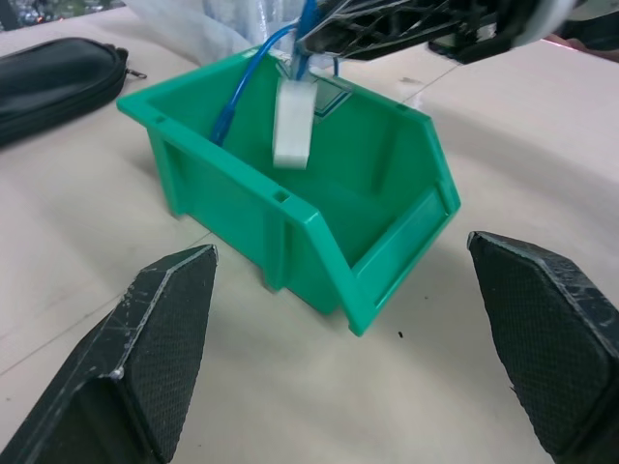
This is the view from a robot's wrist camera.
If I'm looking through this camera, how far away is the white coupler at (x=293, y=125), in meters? 0.214 meters
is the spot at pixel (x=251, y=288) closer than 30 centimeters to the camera Yes
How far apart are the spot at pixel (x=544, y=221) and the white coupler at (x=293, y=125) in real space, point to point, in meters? 0.210 meters
